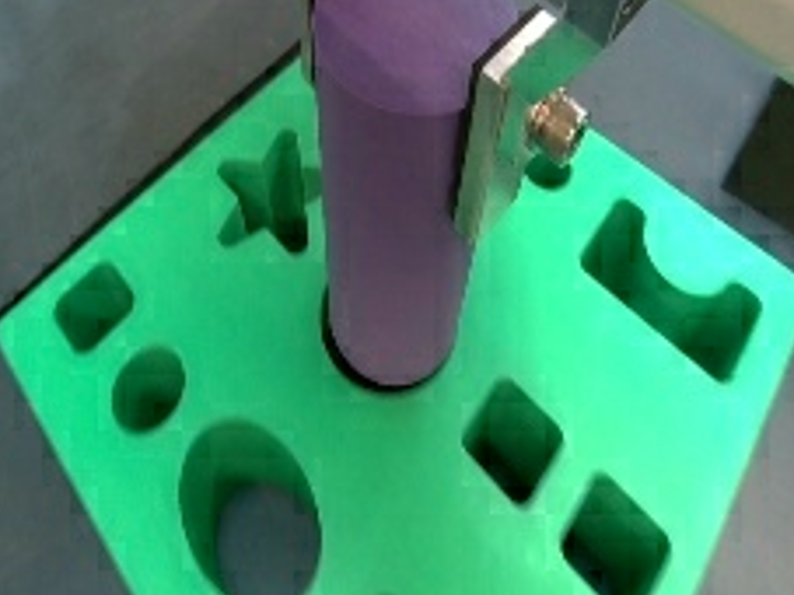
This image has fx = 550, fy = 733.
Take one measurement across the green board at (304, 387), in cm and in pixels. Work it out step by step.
True size: about 26.9 cm
Edge pixels: (6, 322), (737, 483)
Size in pixels = sqrt((737 - 6)^2 + (483 - 322)^2) = 749 px
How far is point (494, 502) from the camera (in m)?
0.178
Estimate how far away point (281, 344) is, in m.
0.207
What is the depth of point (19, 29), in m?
0.273
